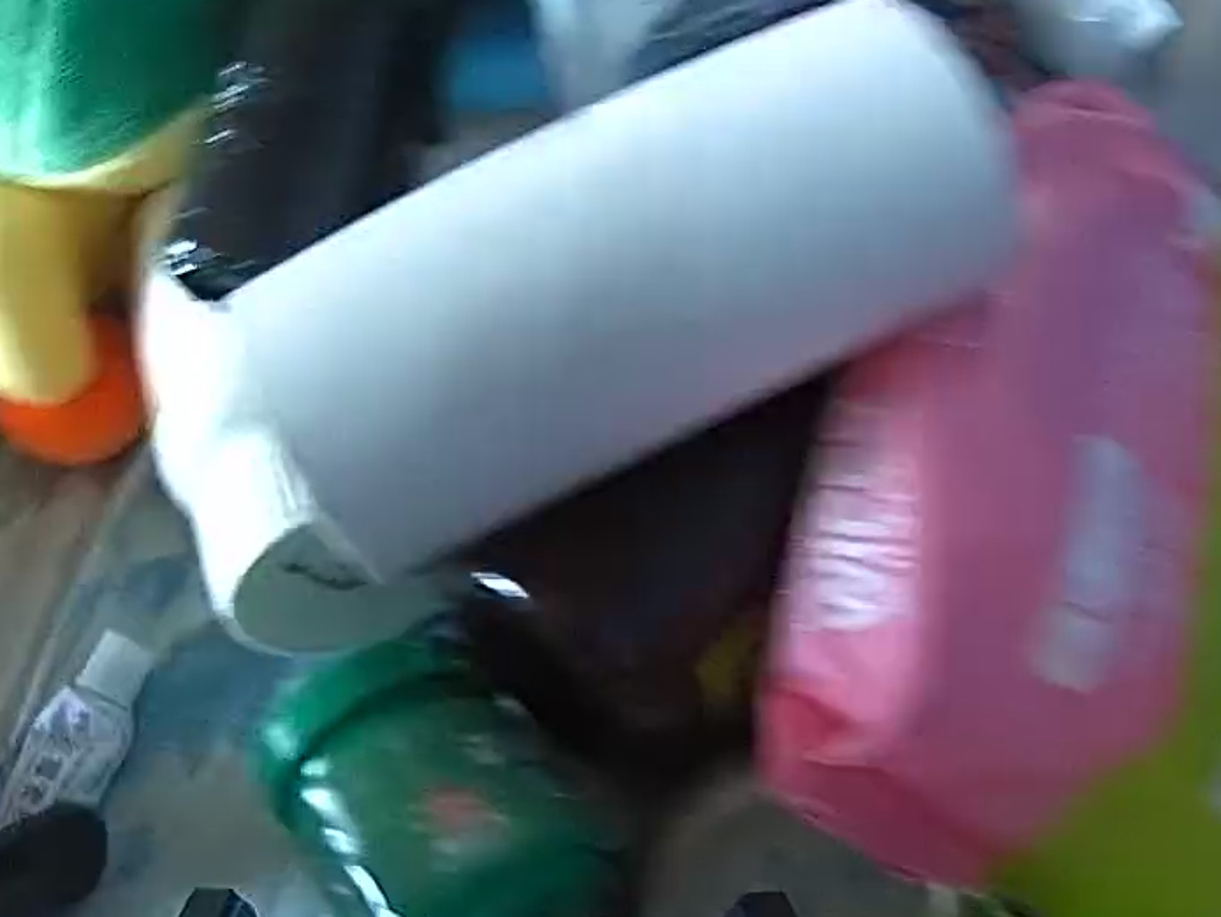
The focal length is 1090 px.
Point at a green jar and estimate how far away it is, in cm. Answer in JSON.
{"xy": [447, 821], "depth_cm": 13.8}
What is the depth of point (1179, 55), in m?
0.249
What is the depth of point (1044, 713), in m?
0.114
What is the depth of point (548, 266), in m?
0.124
